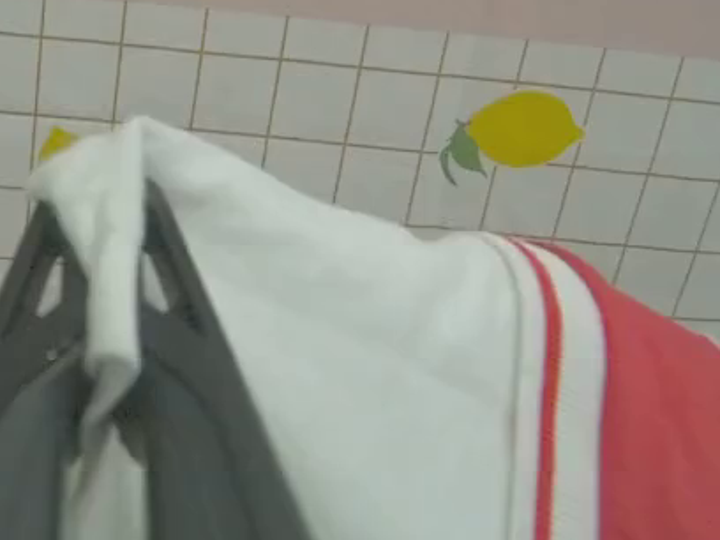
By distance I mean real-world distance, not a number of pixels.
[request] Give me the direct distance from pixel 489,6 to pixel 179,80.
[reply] Estimated: 191 millimetres.
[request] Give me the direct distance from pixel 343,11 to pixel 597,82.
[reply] Estimated: 168 millimetres.
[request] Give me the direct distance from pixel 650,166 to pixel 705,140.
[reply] Estimated: 37 millimetres.
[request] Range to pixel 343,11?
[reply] It's 527 millimetres away.
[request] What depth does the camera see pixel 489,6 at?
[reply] The depth is 553 millimetres.
